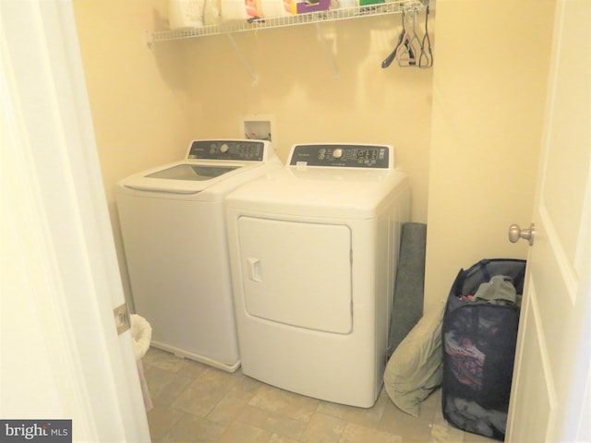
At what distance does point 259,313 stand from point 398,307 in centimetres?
68

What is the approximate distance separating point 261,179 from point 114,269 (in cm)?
129

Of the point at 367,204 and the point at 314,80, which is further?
the point at 314,80

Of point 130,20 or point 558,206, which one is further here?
point 130,20

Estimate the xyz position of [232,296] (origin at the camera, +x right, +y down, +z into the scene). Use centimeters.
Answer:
(-30, 36, 202)

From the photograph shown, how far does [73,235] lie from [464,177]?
1.59 metres

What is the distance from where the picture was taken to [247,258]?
6.11 ft

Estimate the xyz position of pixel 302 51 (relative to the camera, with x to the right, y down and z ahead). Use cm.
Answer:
(4, -91, 227)

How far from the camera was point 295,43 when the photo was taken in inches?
89.7

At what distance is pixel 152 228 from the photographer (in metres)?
2.09

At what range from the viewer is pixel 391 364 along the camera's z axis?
183 cm

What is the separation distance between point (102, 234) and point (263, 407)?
1456 mm

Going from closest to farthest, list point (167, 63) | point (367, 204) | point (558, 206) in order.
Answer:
point (558, 206), point (367, 204), point (167, 63)

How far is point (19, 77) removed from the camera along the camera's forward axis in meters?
0.58

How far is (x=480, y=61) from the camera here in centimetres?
168

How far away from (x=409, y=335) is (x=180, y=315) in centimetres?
114

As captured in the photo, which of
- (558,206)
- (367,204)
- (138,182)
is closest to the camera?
(558,206)

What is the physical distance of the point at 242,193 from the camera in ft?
6.03

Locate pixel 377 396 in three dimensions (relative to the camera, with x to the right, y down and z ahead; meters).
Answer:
(0.37, 0.79, 1.92)

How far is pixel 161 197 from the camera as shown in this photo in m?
2.00

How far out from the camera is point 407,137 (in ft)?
7.02

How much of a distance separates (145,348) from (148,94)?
1.76m

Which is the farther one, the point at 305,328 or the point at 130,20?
the point at 130,20
